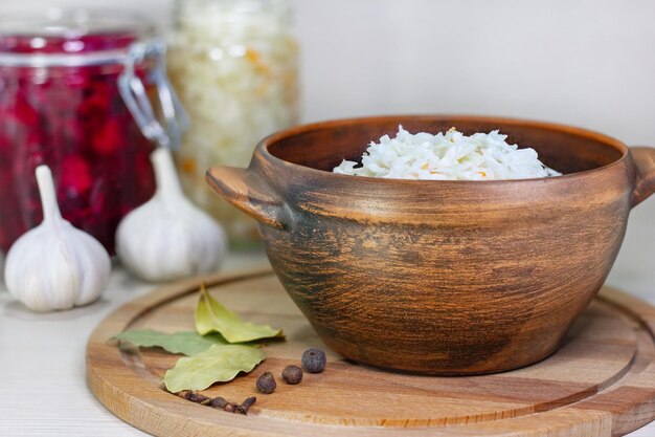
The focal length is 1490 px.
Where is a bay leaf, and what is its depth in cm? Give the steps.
Position in the image: (171, 341)
Opposite edges: (113, 336), (224, 343)
Size in pixels = sqrt((224 - 113)^2 + (343 - 336)^2) = 111 px
Physical size: about 5.0 cm
Depth = focal length * physical size / size in pixels = 1490 * 5.0 / 111 = 67.1 cm
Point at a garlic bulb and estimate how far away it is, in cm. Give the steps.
Position in the image: (55, 259)
Opposite edges: (40, 166), (64, 308)
Size in pixels = sqrt((64 - 40)^2 + (308 - 166)^2) = 144 px
Physical size: about 7.3 cm
Depth = focal length * physical size / size in pixels = 1490 * 7.3 / 144 = 75.5 cm
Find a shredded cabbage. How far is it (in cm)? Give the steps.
Position in the image: (447, 157)
Opposite edges: (344, 159), (560, 174)
Size in pixels = sqrt((560 - 344)^2 + (174 - 159)^2) = 217 px
Physical size: about 9.3 cm
Depth = focal length * physical size / size in pixels = 1490 * 9.3 / 217 = 63.9 cm
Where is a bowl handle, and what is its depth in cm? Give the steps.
Position in the image: (249, 194)
Opposite edges: (210, 168), (290, 222)
Size in pixels = sqrt((290 - 210)^2 + (222 - 168)^2) = 97 px
Physical size: about 4.1 cm
Depth = focal length * physical size / size in pixels = 1490 * 4.1 / 97 = 63.0 cm
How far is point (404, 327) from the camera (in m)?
0.62
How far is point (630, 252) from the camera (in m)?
0.85
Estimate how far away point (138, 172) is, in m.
0.84
